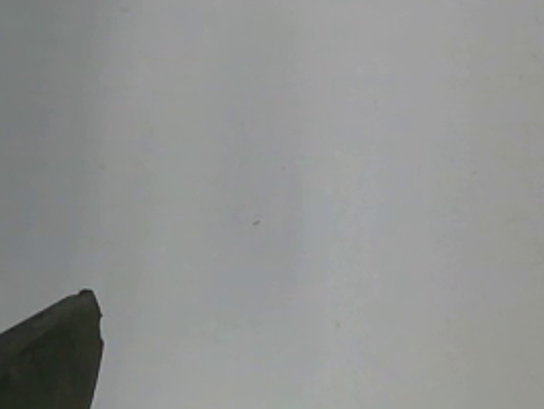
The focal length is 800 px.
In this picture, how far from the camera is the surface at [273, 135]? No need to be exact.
roughly 0.34 m
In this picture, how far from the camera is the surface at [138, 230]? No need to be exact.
roughly 0.33 m
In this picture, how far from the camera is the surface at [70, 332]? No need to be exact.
roughly 0.14 m
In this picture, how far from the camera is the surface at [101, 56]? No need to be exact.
roughly 0.33 m
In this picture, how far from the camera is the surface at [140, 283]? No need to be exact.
roughly 0.33 m
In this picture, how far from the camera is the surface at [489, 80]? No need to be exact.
roughly 0.36 m
